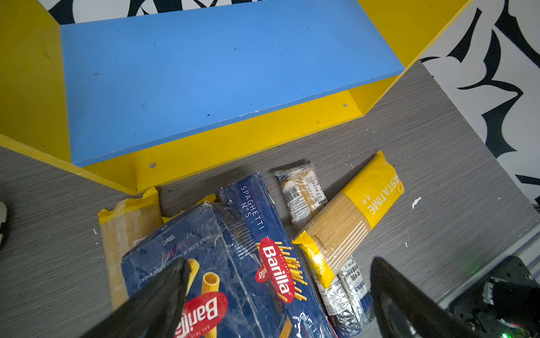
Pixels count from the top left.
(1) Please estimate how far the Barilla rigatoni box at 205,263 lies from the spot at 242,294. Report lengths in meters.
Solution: 0.05 meters.
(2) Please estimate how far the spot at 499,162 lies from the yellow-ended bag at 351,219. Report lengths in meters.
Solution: 0.54 meters.
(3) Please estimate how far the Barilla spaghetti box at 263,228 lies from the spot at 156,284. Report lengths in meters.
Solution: 0.21 meters.
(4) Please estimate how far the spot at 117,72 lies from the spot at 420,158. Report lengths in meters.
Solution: 0.59 meters.
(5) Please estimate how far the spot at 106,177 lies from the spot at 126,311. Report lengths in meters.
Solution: 0.26 meters.
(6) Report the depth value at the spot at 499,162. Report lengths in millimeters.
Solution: 523 millimeters.
